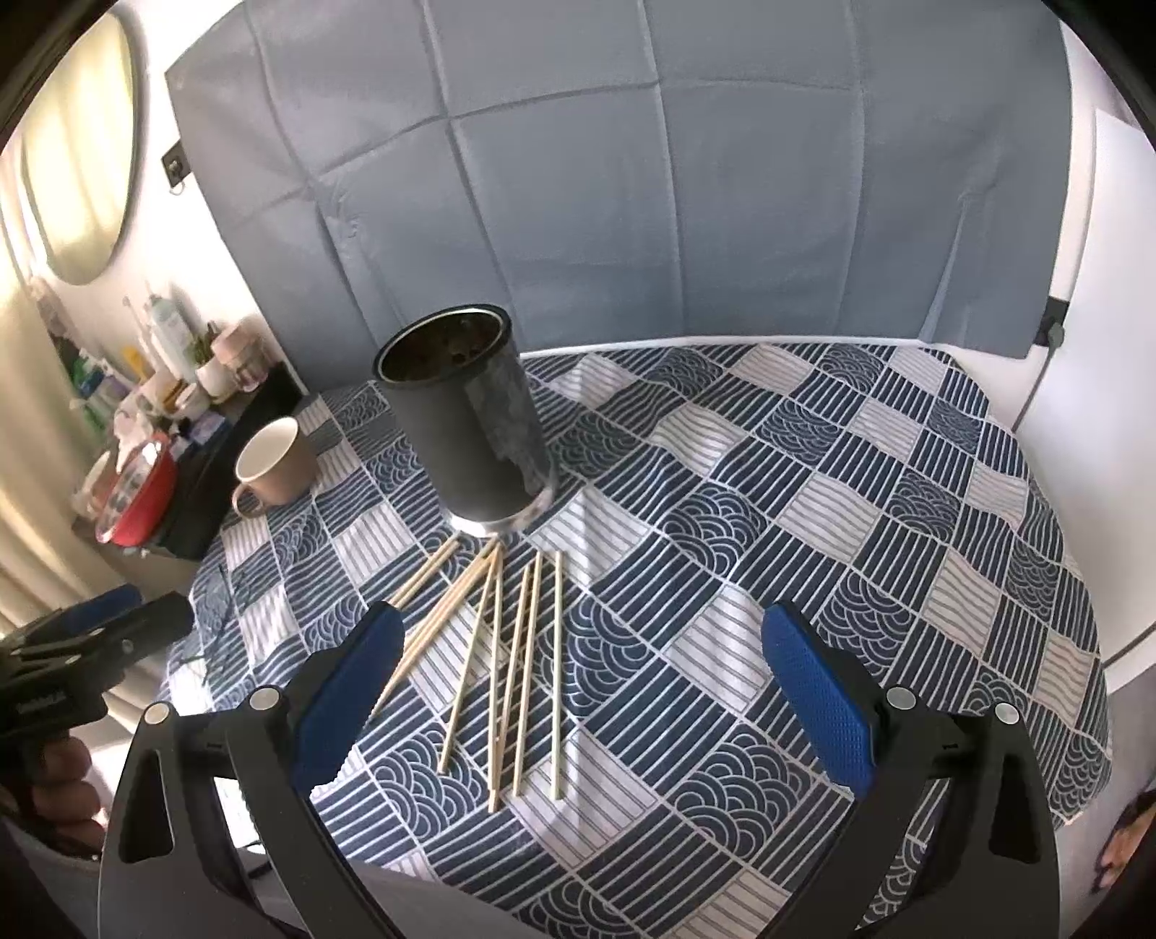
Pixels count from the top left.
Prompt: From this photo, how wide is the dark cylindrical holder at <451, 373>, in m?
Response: 0.097

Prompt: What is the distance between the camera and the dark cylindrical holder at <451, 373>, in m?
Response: 0.269

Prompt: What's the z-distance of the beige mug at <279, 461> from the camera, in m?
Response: 0.408

